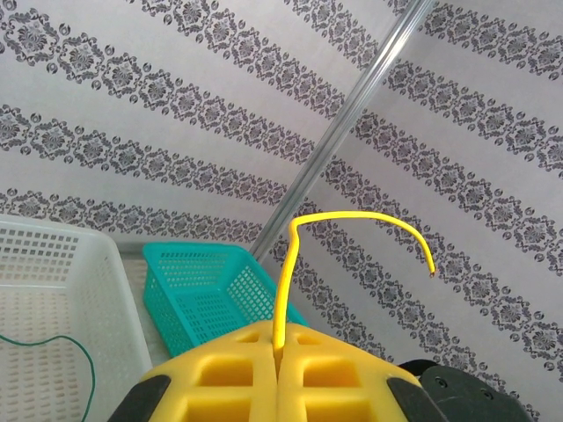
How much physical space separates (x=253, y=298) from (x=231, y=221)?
231 millimetres

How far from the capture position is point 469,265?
0.661m

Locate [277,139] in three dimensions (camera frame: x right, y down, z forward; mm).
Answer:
(4, -174, 809)

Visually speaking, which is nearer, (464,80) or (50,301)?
(50,301)

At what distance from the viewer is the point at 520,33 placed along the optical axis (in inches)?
25.54

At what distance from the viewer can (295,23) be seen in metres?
0.651

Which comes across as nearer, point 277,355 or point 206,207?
point 277,355

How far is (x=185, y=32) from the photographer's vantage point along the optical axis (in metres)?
0.549

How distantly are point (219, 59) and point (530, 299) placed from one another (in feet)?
2.250

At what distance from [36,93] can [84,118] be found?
0.232 ft

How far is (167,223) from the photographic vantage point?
772 mm

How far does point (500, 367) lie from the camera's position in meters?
0.610

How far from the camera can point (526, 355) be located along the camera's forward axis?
0.588m

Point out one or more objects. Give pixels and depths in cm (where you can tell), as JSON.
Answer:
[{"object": "teal basket", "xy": [198, 300], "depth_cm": 71.8}, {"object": "yellow cable", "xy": [286, 273]}, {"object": "post", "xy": [349, 123], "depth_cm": 86.4}]

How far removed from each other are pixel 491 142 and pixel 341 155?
0.332 m

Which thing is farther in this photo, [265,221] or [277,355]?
[265,221]

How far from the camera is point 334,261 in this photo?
0.861 metres

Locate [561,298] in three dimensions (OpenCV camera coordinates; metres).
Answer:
(0.473, 0.140, 0.565)
